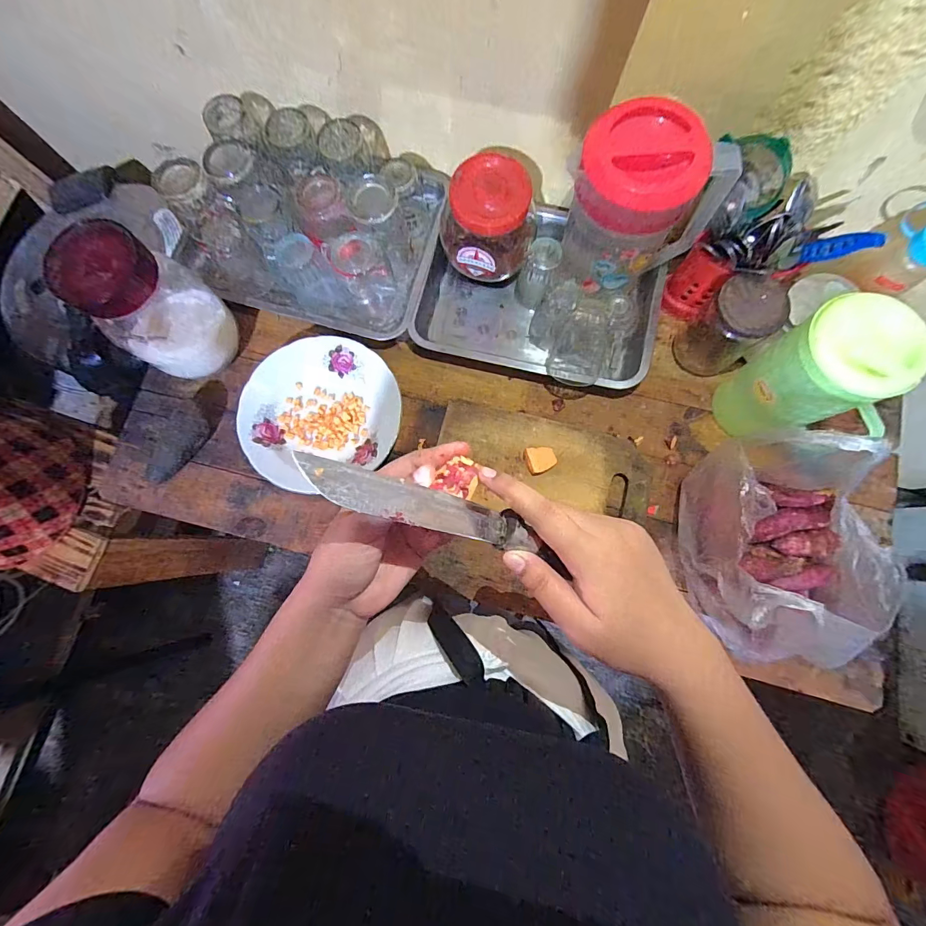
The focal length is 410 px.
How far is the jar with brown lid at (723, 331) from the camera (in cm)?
54.7
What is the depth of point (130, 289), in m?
0.465
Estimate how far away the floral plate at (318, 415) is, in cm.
59.3
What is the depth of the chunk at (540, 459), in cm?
56.8
